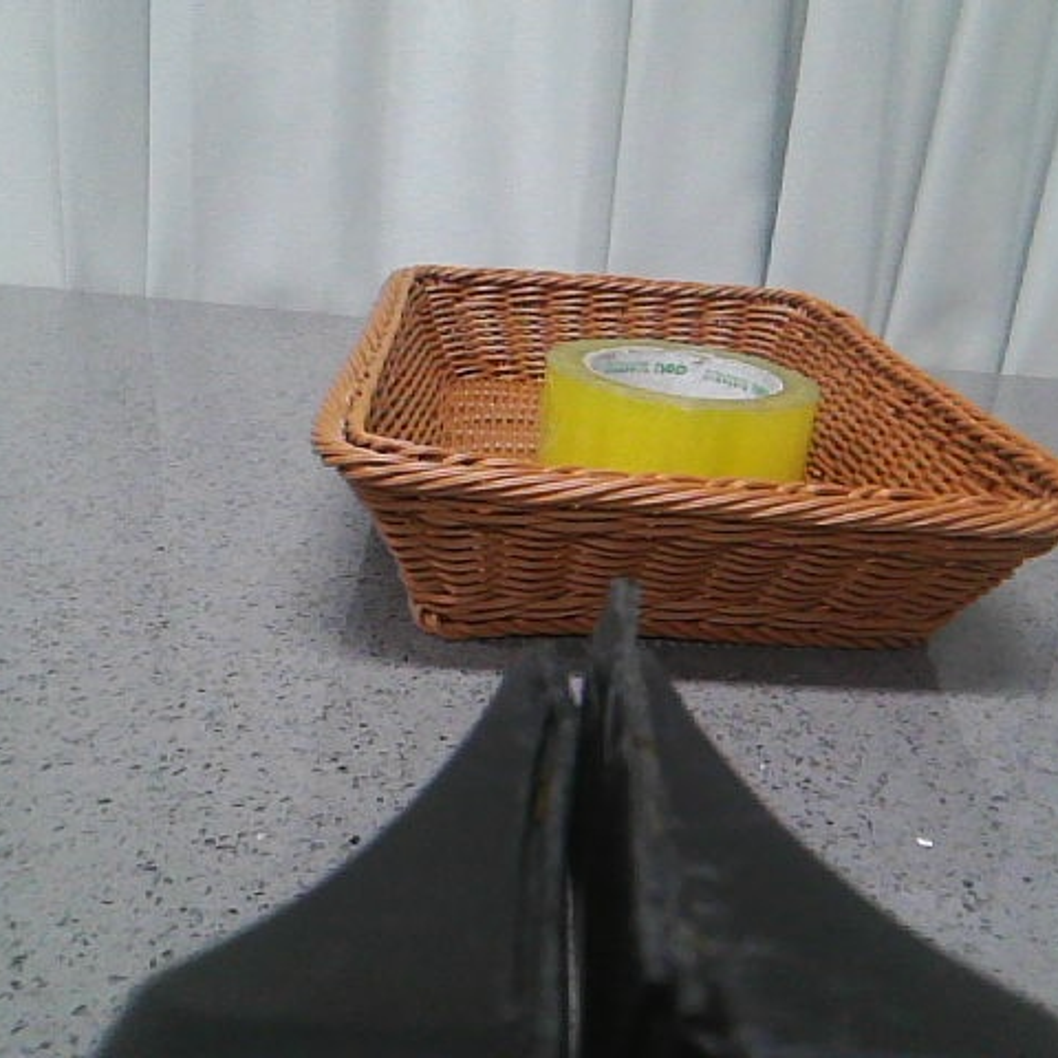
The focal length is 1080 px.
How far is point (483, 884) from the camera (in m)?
0.07
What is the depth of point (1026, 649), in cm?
37.7
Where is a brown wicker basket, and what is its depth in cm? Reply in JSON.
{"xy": [924, 501], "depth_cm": 30.9}
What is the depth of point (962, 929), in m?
0.24
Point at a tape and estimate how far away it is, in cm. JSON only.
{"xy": [640, 406], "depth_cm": 38.7}
